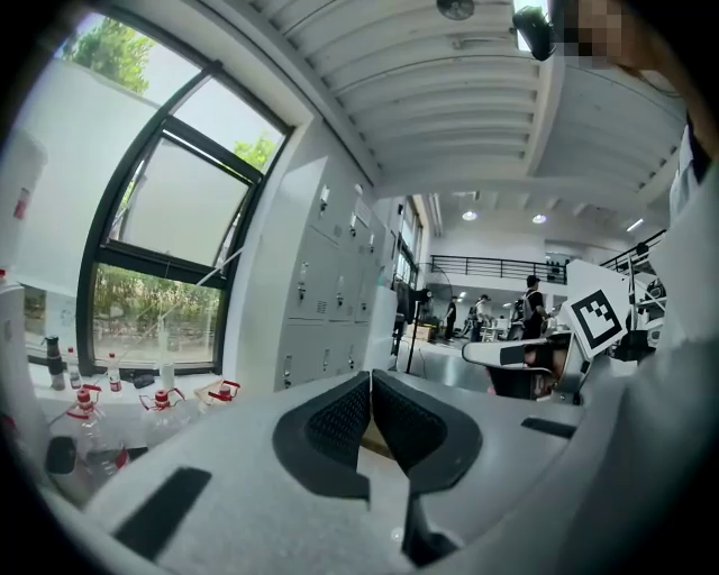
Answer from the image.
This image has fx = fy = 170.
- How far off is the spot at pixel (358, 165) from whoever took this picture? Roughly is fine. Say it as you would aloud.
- Six feet
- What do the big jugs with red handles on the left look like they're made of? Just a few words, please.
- Clear plastic
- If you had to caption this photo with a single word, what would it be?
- Workshop
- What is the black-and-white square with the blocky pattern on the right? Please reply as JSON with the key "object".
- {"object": "fiducial marker"}
